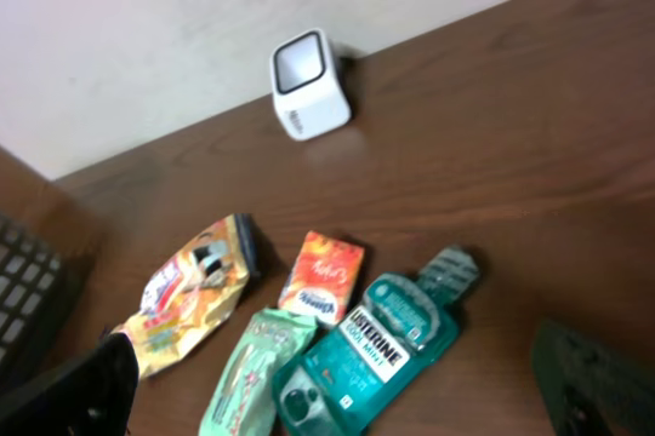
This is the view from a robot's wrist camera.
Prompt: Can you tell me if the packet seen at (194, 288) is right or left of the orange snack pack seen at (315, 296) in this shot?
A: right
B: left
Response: B: left

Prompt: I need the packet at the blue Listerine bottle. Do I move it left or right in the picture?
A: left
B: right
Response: B: right

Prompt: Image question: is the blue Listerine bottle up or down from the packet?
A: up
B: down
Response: B: down

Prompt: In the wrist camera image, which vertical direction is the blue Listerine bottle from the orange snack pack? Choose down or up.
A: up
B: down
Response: B: down

